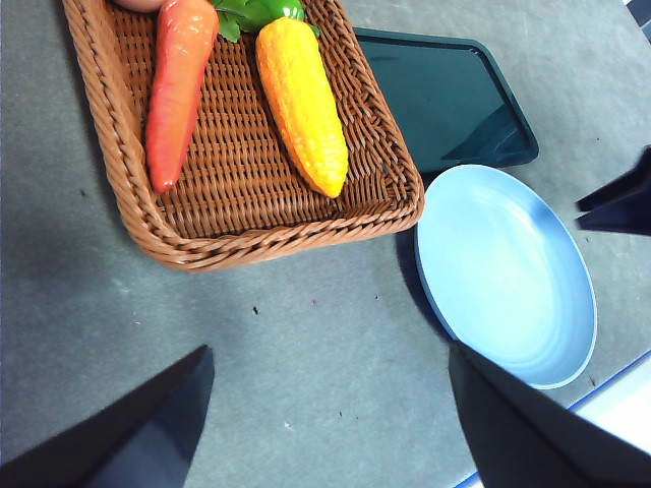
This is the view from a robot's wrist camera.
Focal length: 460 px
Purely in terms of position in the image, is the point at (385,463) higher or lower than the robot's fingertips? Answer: Lower.
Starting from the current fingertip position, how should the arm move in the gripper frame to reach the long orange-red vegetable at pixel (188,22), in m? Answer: 0.096 left, then 0.101 up, then 0.230 forward
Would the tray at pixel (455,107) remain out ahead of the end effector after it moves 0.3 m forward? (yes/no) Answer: Yes.
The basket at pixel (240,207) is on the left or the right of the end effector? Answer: left
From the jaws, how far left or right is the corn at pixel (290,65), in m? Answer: 0.031 left
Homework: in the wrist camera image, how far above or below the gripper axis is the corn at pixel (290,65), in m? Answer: 0.075 up
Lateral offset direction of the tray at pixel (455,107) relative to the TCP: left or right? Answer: right
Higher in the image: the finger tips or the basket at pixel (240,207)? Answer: The basket at pixel (240,207).
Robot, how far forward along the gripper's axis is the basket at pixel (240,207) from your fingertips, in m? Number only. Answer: 0.196
